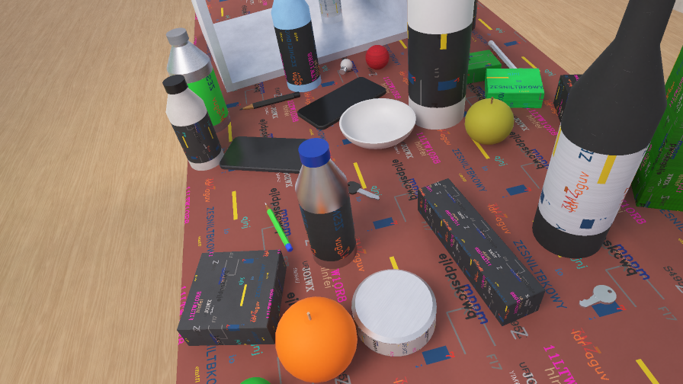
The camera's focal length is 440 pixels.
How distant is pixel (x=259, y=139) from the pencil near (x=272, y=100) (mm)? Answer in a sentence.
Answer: It comes to 112 mm.
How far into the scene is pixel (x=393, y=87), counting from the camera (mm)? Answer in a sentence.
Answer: The camera is 790 mm from pixel (x=393, y=87).
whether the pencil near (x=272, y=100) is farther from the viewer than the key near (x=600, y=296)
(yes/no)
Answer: yes
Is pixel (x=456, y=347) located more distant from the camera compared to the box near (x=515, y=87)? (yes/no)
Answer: no
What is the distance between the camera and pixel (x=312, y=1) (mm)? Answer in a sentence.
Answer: It's roughly 1078 mm from the lens.
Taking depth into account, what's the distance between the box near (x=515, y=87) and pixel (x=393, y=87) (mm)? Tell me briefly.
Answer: Estimated: 205 mm.
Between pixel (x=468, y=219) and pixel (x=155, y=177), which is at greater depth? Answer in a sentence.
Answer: Pixel (x=155, y=177) is more distant.
